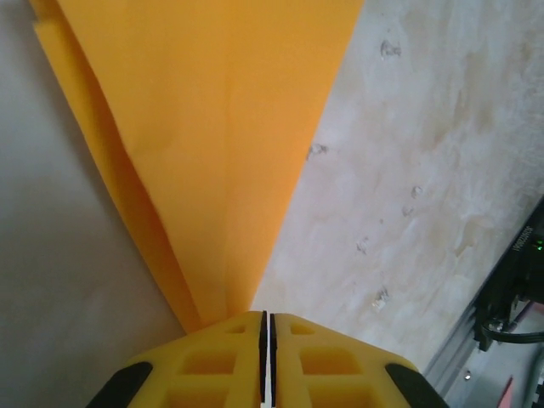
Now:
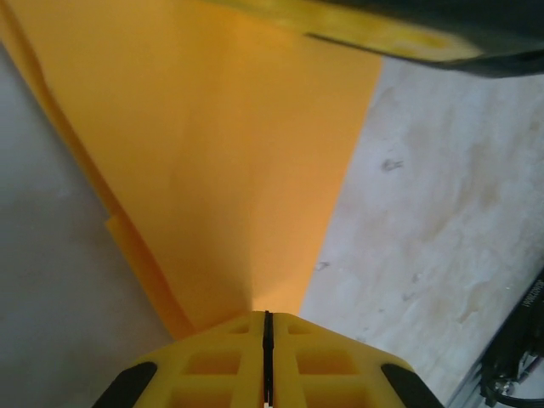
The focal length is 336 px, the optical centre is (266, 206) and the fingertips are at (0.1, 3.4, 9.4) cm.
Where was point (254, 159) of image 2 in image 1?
out of view
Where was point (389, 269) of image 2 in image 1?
[389, 174]
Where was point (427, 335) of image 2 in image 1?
[427, 261]
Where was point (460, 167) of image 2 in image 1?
[457, 75]
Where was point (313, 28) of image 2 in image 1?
out of view
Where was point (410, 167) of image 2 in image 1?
[409, 58]
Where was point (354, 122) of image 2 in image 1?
out of view
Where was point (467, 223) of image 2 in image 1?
[463, 143]
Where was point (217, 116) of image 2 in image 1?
out of view
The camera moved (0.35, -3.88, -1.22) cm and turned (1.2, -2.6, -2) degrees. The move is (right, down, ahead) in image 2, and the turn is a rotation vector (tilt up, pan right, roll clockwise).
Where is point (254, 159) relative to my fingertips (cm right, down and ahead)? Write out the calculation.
Match in image 1: out of view, so can't triangulate
Estimated depth ≈ 9.6 cm
Right of the camera = (x − centre x) × depth ÷ focal length = (254 − 266) × 9.6 ÷ 336 = -0.3 cm
Down from the camera = (y − centre y) × depth ÷ focal length = (159 − 206) × 9.6 ÷ 336 = -1.3 cm
Offset = (right, down, depth) − fingertips = (-0.3, -1.3, 9.6) − (0.1, 3.4, 9.4) = (-0.4, -4.7, 0.2) cm
Would closing now pinch that exact spot? no
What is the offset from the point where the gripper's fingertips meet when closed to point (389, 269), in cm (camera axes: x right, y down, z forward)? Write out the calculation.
Match in image 1: (389, 174)
Lens distortion: small
Corrected for the turn = (389, 174) rotated by (-1.2, 2.6, 2) degrees = (407, 185)
Shift in y = 185 − 269 = -84 px
Pixels from centre = 185 − 206 = -21 px
Depth = (focal length × move down − pixels from centre × move ahead) ÷ shift = (336 × (-3.88) − (-21) × (-1.22)) ÷ (-84) = (-1303.68 − 25.62) ÷ (-84) = -1329.3 ÷ (-84) = 15.8 cm
Right of the camera = (x − centre x) × depth ÷ focal length = (389 − 266) × 15.8 ÷ 336 = 5.8 cm
Down from the camera = (y − centre y) × depth ÷ focal length = (269 − 206) × 15.8 ÷ 336 = 3.0 cm
Offset = (right, down, depth) − fingertips = (5.8, 3.0, 15.8) − (0.1, 3.4, 9.4) = (5.7, -0.4, 6.4) cm
Would closing now pinch that exact spot? no
